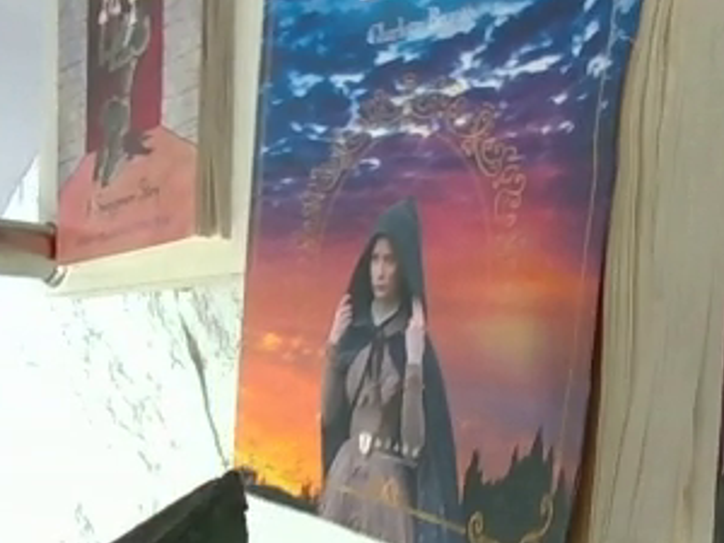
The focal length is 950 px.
(1) Estimate the camera's range to the point at x=418, y=355. Reply in plain English.
Solution: 8.5 inches or so.
(2) How far apart are the point at x=126, y=452 and the point at x=418, y=355 in real space, point to point? Reply in plain English.
Solution: Approximately 13.7 inches.
(3) Which sits closer to the camera, the point at x=488, y=61 or the point at x=242, y=187, in this frame? Reply in plain English.
Solution: That would be the point at x=488, y=61.
(4) How far is the point at x=271, y=264 from me, looking through this camera? Reply in plain English.
Solution: Depth: 10.8 inches.
(5) Which is closer to the camera if you compare the point at x=126, y=452 and the point at x=225, y=18? Reply in plain English.
Solution: The point at x=225, y=18 is closest.
